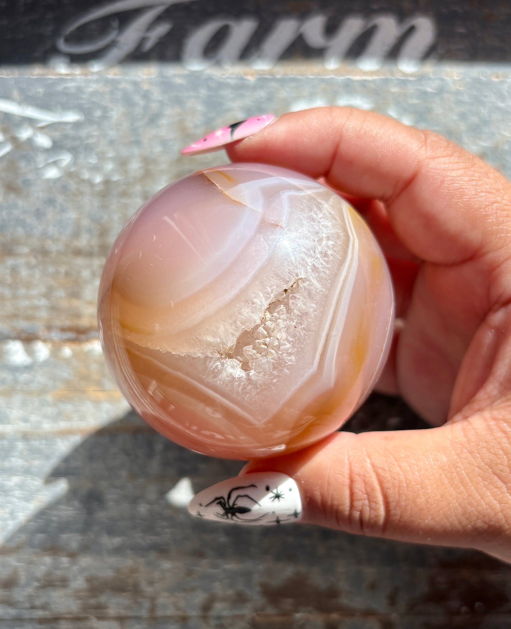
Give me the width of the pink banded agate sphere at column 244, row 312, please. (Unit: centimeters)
roughly 5.5 cm

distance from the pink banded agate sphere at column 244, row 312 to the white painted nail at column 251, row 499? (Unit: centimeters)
roughly 4.2 cm

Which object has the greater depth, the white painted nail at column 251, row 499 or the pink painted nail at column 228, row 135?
the pink painted nail

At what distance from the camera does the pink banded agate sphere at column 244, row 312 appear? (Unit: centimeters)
roughly 15.3 cm

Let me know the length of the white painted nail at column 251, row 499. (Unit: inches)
roughly 0.9 in

